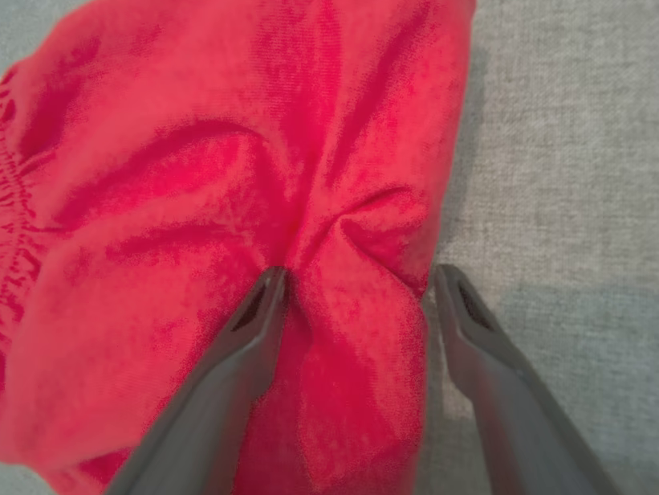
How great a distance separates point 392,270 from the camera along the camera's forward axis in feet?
0.318

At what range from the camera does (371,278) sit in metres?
0.093

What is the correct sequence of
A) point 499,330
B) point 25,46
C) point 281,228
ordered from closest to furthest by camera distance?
point 499,330, point 281,228, point 25,46

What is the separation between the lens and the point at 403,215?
0.293ft

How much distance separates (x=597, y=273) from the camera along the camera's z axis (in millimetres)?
88

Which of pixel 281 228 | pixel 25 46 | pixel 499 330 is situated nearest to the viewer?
pixel 499 330

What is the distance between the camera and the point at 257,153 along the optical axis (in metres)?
0.104

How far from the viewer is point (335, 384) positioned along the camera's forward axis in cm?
9.8

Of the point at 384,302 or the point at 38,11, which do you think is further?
the point at 38,11

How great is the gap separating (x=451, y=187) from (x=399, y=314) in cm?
3.8

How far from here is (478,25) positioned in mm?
108

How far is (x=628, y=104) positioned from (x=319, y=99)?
0.074 meters

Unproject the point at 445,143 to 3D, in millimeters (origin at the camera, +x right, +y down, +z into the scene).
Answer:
(26, -23, 87)

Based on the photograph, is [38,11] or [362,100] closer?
[362,100]

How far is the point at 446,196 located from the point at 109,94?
0.323 ft

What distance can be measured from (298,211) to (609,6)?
0.311 feet

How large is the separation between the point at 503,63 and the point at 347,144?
51 millimetres

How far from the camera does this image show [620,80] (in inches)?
3.59

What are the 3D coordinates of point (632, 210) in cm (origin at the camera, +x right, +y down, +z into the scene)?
(6.9, -0.8, 8.7)

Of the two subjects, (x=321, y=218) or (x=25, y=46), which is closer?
(x=321, y=218)

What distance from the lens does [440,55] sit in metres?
0.084

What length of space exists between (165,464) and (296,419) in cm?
4.6

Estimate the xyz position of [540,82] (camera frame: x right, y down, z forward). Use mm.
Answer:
(54, -42, 99)
